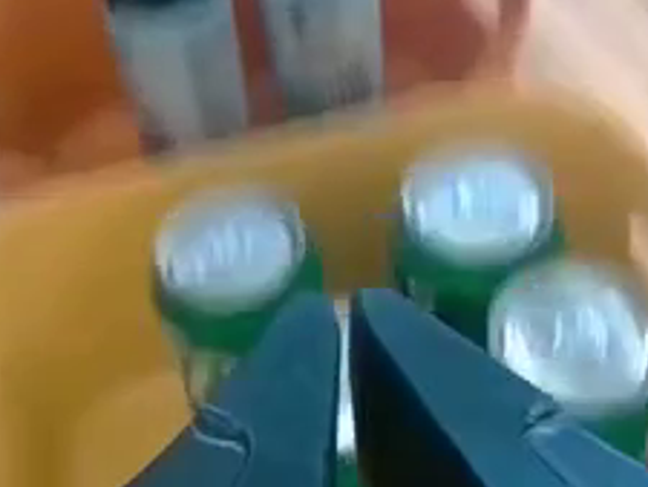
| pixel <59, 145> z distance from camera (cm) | 56.2 |
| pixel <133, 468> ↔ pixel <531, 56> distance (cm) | 34.9 |
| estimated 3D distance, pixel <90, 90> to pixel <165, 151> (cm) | 15.6 |
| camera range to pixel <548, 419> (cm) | 7.5 |
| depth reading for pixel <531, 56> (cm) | 58.8 |
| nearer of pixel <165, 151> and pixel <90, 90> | pixel <165, 151> |
